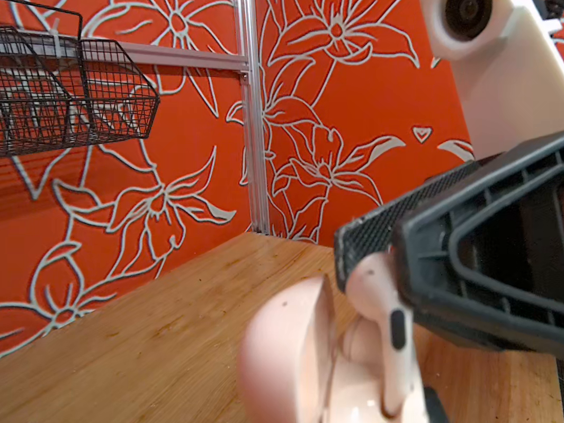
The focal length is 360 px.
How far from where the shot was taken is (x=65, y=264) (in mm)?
672

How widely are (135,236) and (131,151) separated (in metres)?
0.15

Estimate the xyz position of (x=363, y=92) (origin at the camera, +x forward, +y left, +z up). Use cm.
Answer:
(78.2, -18.7, 25.2)

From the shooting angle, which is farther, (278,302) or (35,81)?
(35,81)

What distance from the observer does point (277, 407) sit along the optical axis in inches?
2.91

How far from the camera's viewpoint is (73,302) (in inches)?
27.10

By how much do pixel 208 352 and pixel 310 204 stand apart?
0.49 meters

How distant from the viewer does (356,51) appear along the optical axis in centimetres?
76.7

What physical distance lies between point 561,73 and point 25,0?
2.193 feet

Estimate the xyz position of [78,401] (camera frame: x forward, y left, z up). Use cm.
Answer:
(49.6, 22.8, -20.9)

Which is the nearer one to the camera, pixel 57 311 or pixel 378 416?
pixel 378 416

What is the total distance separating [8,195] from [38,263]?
103mm

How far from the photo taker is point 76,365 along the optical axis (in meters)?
0.56

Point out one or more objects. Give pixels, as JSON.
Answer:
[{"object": "pink earbud", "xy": [383, 333]}]

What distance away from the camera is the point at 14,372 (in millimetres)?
561

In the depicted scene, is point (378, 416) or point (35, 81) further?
point (35, 81)

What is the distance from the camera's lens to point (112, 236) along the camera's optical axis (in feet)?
2.39

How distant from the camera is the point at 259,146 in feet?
3.22
